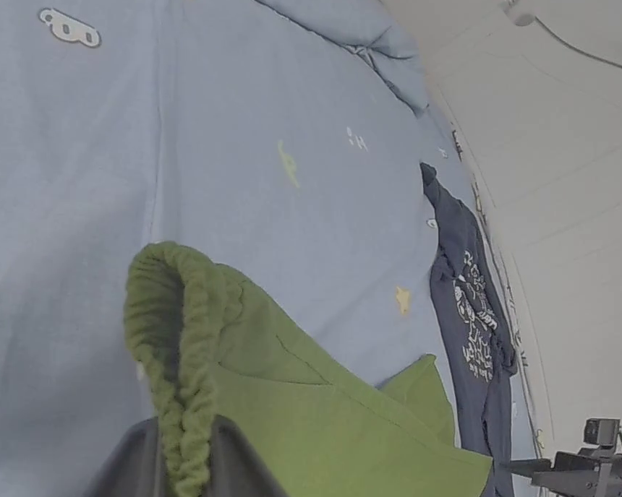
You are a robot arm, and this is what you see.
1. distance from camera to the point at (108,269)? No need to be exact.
The point at (108,269) lies at roughly 7 in from the camera.
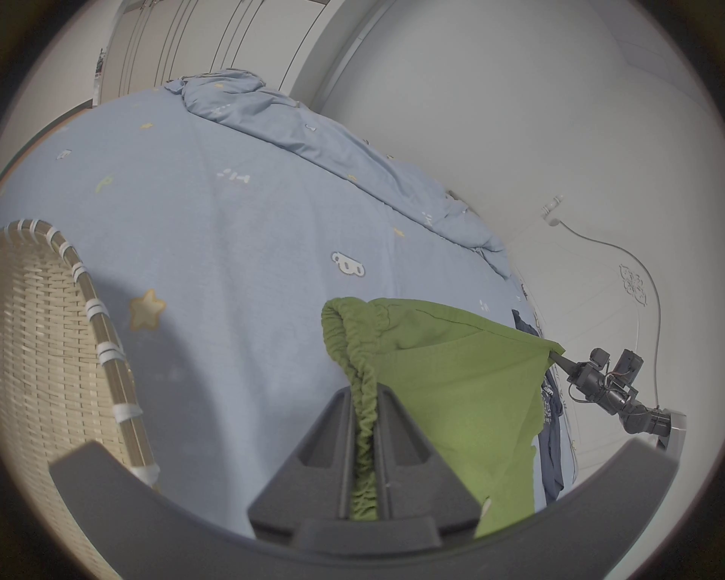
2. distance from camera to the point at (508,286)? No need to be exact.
The point at (508,286) lies at roughly 31 in from the camera.
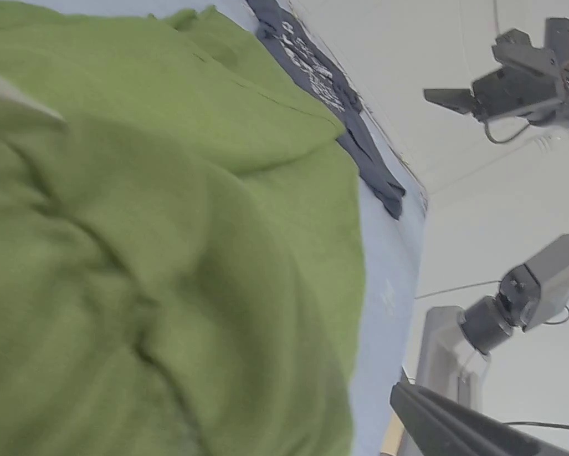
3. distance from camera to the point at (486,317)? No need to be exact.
The point at (486,317) lies at roughly 15 in from the camera.
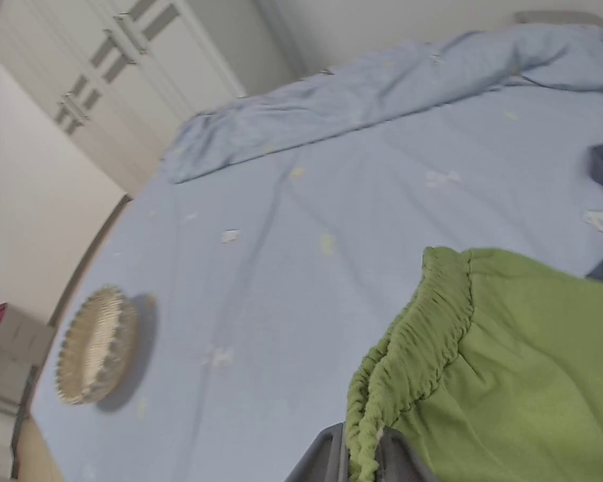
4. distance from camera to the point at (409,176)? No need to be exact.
The point at (409,176) lies at roughly 16 in from the camera.
